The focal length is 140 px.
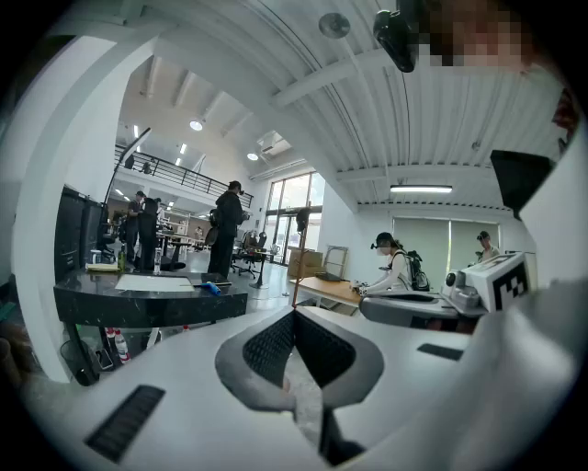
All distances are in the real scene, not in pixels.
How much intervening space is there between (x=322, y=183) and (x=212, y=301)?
218.24 inches

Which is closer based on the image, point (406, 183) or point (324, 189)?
point (406, 183)

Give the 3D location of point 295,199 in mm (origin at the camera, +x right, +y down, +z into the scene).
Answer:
(106, -1703, 6035)

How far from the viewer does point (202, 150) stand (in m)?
5.05

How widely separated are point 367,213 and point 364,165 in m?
2.15

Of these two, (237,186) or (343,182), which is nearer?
(237,186)

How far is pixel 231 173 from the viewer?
6.32m

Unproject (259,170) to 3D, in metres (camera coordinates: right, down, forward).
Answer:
(-1.812, -3.624, 6.986)

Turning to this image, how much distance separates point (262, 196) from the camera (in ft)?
22.58

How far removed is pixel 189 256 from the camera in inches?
165.14

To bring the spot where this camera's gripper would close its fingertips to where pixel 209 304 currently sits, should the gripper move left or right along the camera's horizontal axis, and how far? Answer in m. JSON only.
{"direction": "left", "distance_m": 0.461}

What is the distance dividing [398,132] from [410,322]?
238.6cm

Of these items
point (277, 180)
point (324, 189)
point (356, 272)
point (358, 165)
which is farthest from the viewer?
point (277, 180)

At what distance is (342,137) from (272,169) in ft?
15.66

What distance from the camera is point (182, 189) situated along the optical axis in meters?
4.53

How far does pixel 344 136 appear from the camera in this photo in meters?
1.72

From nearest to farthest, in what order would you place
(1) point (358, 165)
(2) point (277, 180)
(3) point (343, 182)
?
(1) point (358, 165) → (3) point (343, 182) → (2) point (277, 180)

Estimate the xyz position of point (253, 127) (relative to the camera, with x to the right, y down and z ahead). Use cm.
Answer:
(-161.2, -445.7, 463.6)

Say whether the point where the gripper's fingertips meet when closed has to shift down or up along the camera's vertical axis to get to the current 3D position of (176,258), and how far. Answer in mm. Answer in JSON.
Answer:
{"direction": "down", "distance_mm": 224}

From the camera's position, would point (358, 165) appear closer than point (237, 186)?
No

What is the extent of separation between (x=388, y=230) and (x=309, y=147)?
10.913ft

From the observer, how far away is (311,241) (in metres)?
5.33

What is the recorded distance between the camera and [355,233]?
4216mm

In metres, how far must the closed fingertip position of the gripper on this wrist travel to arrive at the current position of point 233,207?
1.96

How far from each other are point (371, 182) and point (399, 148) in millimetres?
1158

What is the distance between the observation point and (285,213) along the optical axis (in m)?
6.25

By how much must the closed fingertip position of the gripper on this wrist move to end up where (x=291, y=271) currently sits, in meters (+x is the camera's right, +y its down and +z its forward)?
(-0.050, 1.065, 4.300)
